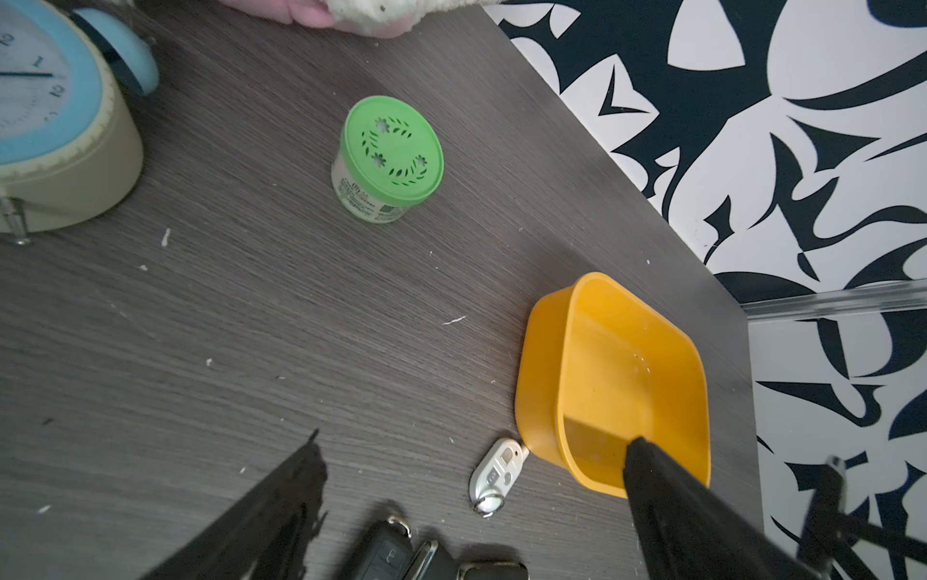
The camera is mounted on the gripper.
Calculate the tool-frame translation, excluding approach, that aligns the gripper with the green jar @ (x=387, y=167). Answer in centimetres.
Shift 5.3 cm left and 5.4 cm up.

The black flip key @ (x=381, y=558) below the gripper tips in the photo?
Yes.

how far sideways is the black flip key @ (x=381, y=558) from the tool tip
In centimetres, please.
From here, 5.3 cm left.

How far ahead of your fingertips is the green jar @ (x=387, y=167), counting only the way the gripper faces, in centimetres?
Estimated 15.5 cm.

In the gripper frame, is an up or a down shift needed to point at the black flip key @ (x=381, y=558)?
It's down.

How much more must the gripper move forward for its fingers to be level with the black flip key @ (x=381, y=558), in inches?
Estimated 1.5 in.

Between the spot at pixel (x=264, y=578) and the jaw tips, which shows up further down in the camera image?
In the camera image, the spot at pixel (x=264, y=578) appears further down.

